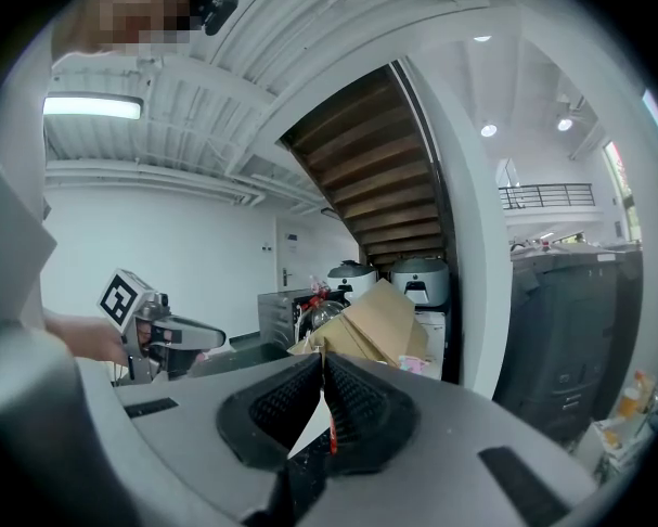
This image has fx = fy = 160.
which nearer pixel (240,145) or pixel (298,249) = pixel (240,145)
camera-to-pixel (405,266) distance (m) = 1.44
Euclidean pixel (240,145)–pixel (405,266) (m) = 2.13
